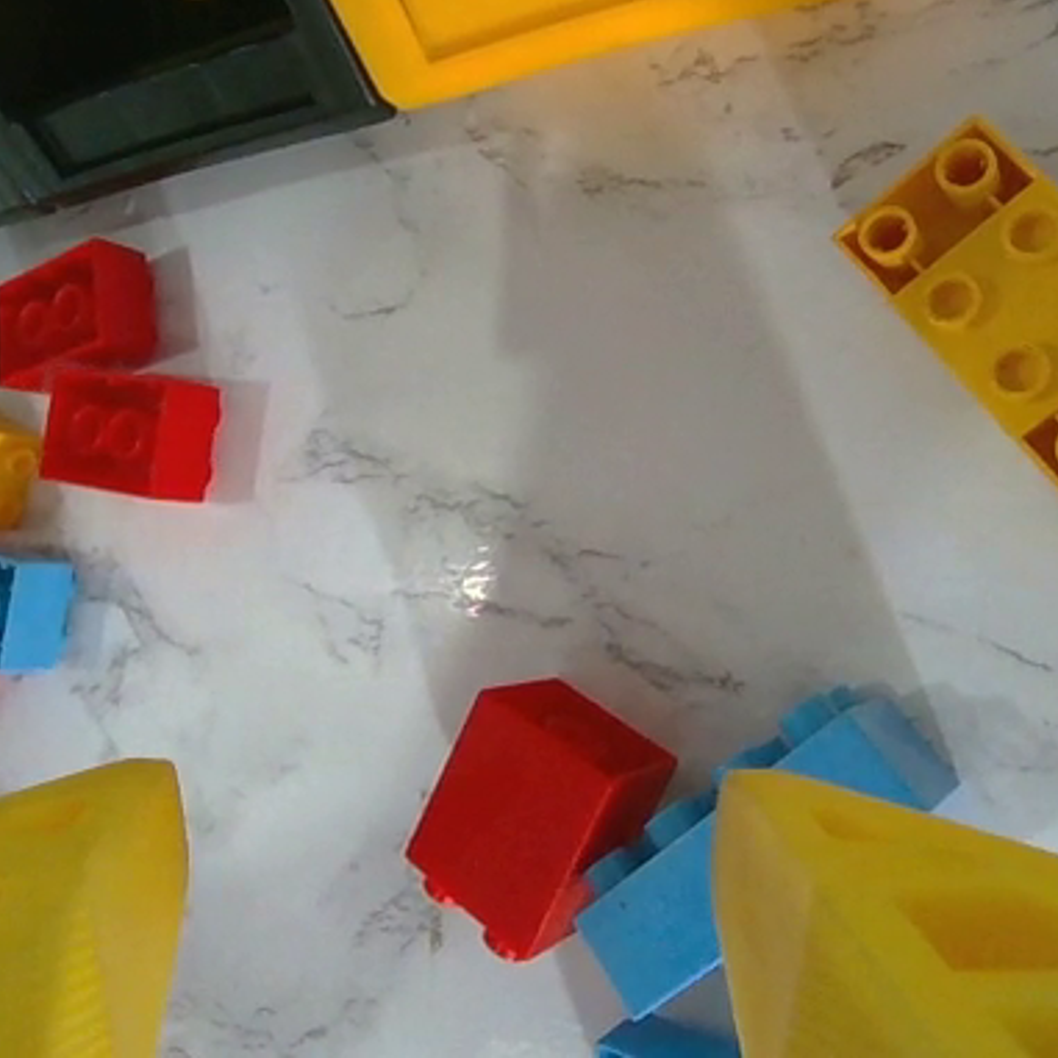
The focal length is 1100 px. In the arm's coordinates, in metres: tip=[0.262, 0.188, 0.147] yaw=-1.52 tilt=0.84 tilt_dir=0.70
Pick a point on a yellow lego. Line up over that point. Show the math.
Yellow lego: at (1039, 309)
Going straight down, the gripper lands at: (814, 730)
Error right in the image ≈ 0.038 m
Error up in the image ≈ 0.067 m
Image right, in the arm's axes = (cos(yaw), sin(yaw)) = (cos(-1.52), sin(-1.52)) = (0.051, -0.999)
Image up, in the arm's axes = (-sin(yaw), cos(yaw)) = (0.999, 0.051)
Move = error right * image right + error up * image up = 0.038 * (0.051, -0.999) + 0.067 * (0.999, 0.051) = (0.069, -0.035) m
Goal = tip + move = (0.262, 0.188) + (0.069, -0.035) = (0.331, 0.153) m
Distance to move = sqrt(0.069^2 + (-0.035)^2) = 0.077 m
Lined up already (within 0.02 m)? 0.077 >= 0.02, so no
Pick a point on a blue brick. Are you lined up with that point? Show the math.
Blue brick: at (9, 601)
Going straight down, the gripper lands at: (814, 730)
Error right in the image ≈ -0.221 m
Error up in the image ≈ 0.022 m
Image right, in the arm's axes = (cos(yaw), sin(yaw)) = (cos(-1.52), sin(-1.52)) = (0.051, -0.999)
Image up, in the arm's axes = (-sin(yaw), cos(yaw)) = (0.999, 0.051)
Move = error right * image right + error up * image up = -0.221 * (0.051, -0.999) + 0.022 * (0.999, 0.051) = (0.011, 0.222) m
Goal = tip + move = (0.262, 0.188) + (0.011, 0.222) = (0.273, 0.410) m
Distance to move = sqrt(0.011^2 + 0.222^2) = 0.222 m
Lined up (within 0.02 m)? 0.222 >= 0.02, so no
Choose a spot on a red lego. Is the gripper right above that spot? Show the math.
Red lego: at (551, 781)
Going straight down, the gripper lands at: (814, 730)
Error right in the image ≈ -0.047 m
Error up in the image ≈ -0.012 m
Image right, in the arm's axes = (cos(yaw), sin(yaw)) = (cos(-1.52), sin(-1.52)) = (0.051, -0.999)
Image up, in the arm's axes = (-sin(yaw), cos(yaw)) = (0.999, 0.051)
Move = error right * image right + error up * image up = -0.047 * (0.051, -0.999) + (-0.012) * (0.999, 0.051) = (-0.014, 0.046) m
Goal = tip + move = (0.262, 0.188) + (-0.014, 0.046) = (0.248, 0.234) m
Distance to move = sqrt((-0.014)^2 + 0.046^2) = 0.048 m
Lined up (within 0.02 m)? 0.048 >= 0.02, so no
